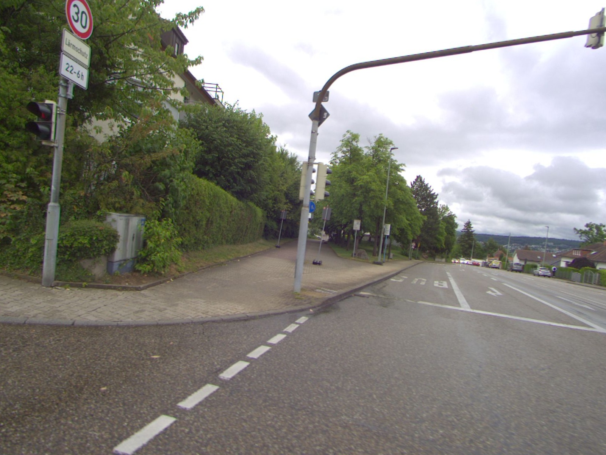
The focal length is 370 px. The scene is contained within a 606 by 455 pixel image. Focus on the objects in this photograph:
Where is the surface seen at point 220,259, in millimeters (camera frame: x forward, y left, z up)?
(13501, 3001, -1114)

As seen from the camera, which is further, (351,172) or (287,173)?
(287,173)

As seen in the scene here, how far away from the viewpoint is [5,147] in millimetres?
6670

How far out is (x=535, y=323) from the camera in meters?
9.57

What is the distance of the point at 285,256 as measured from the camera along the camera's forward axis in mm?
22263

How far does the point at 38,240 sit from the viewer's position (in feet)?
20.4

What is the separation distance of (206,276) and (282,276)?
315cm

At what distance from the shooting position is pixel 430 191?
233 feet

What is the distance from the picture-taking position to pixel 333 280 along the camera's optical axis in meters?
13.6

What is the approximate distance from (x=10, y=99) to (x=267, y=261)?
485 inches

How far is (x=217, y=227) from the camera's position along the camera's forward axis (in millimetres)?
14494

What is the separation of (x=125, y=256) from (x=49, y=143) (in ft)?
7.58

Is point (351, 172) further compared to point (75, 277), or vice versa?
point (351, 172)

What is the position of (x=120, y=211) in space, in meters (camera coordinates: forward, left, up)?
(7.51, 3.69, 0.31)

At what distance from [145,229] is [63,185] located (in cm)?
165

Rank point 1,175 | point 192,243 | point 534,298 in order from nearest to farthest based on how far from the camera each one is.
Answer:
point 1,175, point 192,243, point 534,298

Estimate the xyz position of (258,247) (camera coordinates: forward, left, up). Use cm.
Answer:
(2521, 297, -127)

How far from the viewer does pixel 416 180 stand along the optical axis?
235 ft

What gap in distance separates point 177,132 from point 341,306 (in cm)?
638

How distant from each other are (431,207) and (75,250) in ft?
229

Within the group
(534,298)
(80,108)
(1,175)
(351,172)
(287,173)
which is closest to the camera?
(1,175)

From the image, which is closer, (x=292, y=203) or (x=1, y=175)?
(x=1, y=175)

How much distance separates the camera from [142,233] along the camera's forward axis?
293 inches
